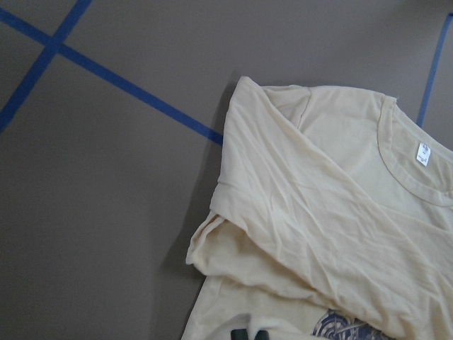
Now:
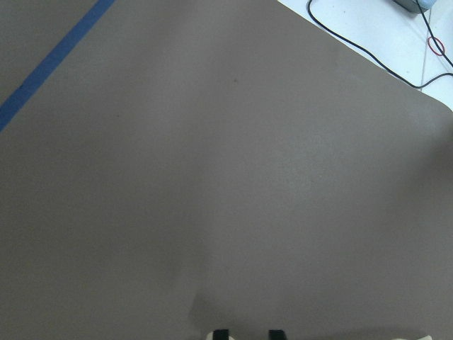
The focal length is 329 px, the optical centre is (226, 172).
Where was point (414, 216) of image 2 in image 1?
[394, 31]
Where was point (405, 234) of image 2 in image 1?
[386, 41]
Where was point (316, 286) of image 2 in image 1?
[325, 56]
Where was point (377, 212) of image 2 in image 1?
[369, 23]
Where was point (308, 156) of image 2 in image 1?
out of view
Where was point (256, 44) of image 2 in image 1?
out of view
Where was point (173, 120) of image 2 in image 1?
out of view
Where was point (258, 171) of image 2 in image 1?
out of view
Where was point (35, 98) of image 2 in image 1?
out of view
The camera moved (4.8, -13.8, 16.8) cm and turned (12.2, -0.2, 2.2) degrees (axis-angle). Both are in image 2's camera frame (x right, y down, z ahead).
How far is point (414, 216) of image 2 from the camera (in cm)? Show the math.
Same point in image 1: (394, 31)
Lens distortion: small
Without the rotation = (394, 31) rotated by (-12.2, 0.2, -2.2) degrees = (380, 102)
Shift in y = 102 - 216 = -114 px
Pixels from centre = 102 - 172 = -70 px
Depth = (focal length * move down - pixels from centre * move ahead) / shift = (329 * (-13.8) - (-70) * 16.8) / (-114) = (-4540.2 - (-1176)) / (-114) = -3364.2 / (-114) = 29.5 cm
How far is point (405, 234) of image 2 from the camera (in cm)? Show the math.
Same point in image 1: (386, 41)
Lens distortion: small
Without the rotation = (386, 41) rotated by (-12.2, 0.2, -2.2) degrees = (374, 111)
Shift in y = 111 - 234 = -123 px
Pixels from centre = 111 - 172 = -61 px
Depth = (focal length * move down - pixels from centre * move ahead) / shift = (329 * (-13.8) - (-61) * 16.8) / (-123) = (-4540.2 - (-1024.8)) / (-123) = -3515.4 / (-123) = 28.6 cm
